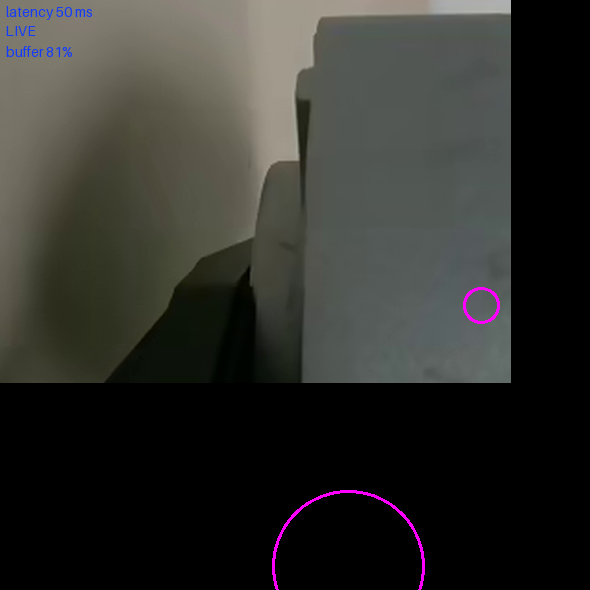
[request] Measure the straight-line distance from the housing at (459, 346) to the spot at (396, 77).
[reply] About 1.2 in
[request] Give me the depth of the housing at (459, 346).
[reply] About 2.3 in
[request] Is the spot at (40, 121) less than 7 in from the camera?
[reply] Yes
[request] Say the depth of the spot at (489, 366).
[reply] About 2.3 in
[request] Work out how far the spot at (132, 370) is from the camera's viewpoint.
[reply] About 2.7 in
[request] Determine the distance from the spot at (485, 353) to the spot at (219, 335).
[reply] About 1.0 in
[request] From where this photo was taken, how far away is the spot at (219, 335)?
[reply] About 2.7 in
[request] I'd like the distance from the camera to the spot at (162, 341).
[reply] About 2.8 in
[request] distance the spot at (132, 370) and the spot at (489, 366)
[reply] About 1.3 in
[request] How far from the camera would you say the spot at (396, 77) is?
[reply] About 3.0 in
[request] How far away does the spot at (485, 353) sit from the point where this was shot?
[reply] About 2.3 in
